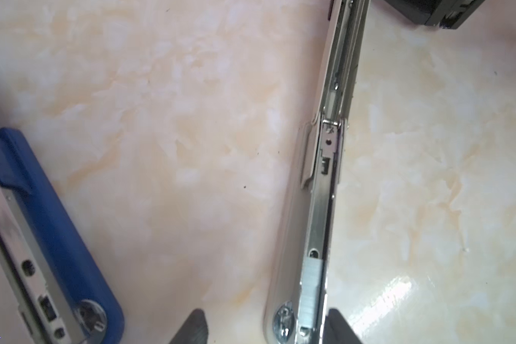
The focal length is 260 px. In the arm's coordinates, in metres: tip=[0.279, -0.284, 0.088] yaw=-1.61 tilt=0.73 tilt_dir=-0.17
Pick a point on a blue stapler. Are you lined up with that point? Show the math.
Blue stapler: pixel (72, 316)
Spot straight below the gripper: (248, 290)
Offset right in the image ≈ -0.096 m
Offset up in the image ≈ -0.007 m
Image right, in the arm's axes = (cos(yaw), sin(yaw)) = (cos(-1.61), sin(-1.61)) = (-0.039, -0.999)
Image up, in the arm's axes = (-sin(yaw), cos(yaw)) = (0.999, -0.039)
Move = offset right × image right + offset up × image up = -0.096 × (-0.039, -0.999) + (-0.007) × (0.999, -0.039) = (-0.003, 0.096) m
New position = tip + move = (0.279, -0.284) + (-0.003, 0.096) = (0.276, -0.188) m
Length of the move = √((-0.003)² + 0.096²) = 0.096 m
Lined up (within 0.02 m)? 0.096 ≥ 0.02, so no
